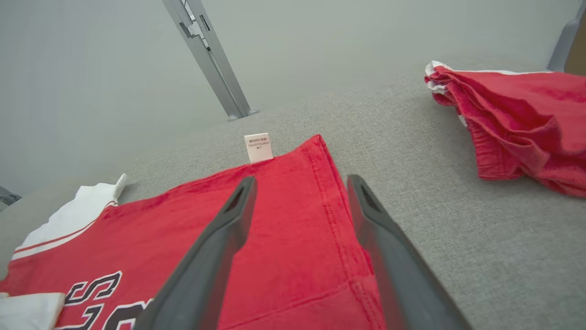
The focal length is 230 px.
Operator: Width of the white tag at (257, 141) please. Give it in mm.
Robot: I'd put it at 27 millimeters.
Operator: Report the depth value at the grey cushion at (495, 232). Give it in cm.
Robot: The grey cushion at (495, 232) sits about 15.4 centimeters away.
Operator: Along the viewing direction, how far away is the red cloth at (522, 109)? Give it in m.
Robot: Somewhere near 0.146 meters.
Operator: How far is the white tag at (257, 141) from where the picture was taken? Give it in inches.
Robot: 9.9 inches or so.
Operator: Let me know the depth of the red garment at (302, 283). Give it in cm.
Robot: I'd say 16.3 centimeters.
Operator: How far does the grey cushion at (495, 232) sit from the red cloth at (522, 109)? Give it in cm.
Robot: approx 8.7 centimeters
